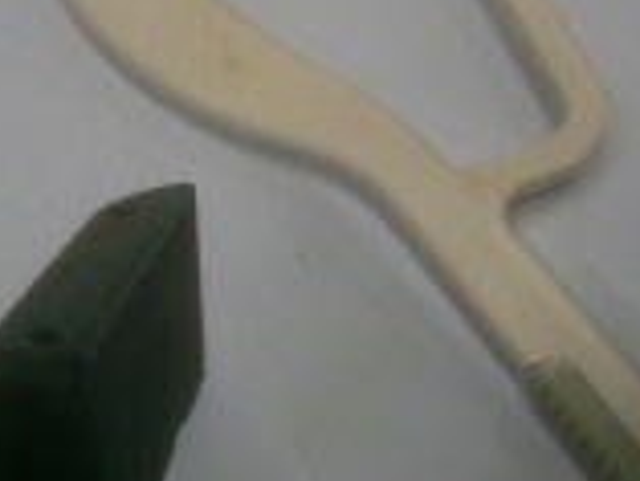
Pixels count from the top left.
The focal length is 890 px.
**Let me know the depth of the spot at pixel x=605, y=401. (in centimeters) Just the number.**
9.4

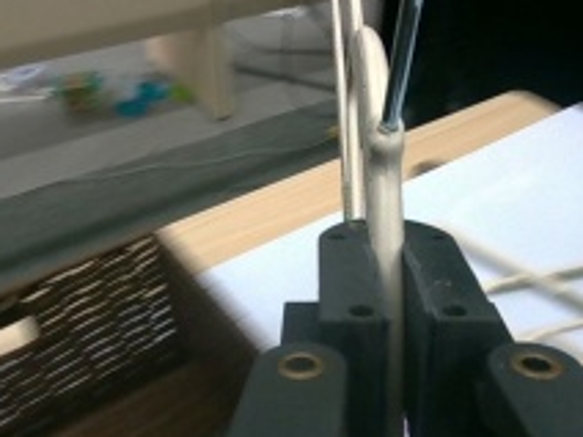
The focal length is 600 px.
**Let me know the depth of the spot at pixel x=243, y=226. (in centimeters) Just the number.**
60.0

